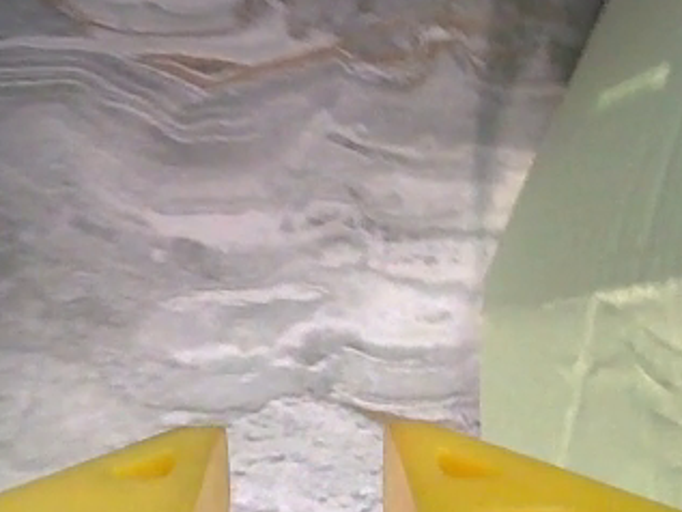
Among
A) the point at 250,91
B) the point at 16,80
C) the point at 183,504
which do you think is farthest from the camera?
the point at 250,91

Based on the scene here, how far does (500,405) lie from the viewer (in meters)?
0.175

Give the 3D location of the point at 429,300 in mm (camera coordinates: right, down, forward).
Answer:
(19, 9, 187)

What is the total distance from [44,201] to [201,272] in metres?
0.033

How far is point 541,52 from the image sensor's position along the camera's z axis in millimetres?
209

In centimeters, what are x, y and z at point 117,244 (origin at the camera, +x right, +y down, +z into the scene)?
(-4.2, -0.2, 15.8)

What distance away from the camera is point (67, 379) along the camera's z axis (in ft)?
0.497

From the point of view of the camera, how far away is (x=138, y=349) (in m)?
0.158

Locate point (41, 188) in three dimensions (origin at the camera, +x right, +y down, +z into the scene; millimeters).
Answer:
(-55, -12, 152)

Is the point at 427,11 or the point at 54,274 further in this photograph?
the point at 427,11

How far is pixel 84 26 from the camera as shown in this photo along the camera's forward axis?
15.8 centimetres

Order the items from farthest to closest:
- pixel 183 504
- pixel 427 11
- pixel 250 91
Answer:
pixel 427 11 > pixel 250 91 > pixel 183 504

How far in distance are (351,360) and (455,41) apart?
0.079 metres

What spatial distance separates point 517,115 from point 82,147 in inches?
4.07

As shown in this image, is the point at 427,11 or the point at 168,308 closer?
the point at 168,308

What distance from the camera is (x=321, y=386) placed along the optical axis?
174mm

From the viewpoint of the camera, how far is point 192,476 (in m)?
0.078

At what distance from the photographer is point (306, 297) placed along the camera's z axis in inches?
6.85

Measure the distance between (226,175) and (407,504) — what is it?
0.103 m

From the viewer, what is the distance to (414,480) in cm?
7.8

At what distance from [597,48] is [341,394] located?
103 mm
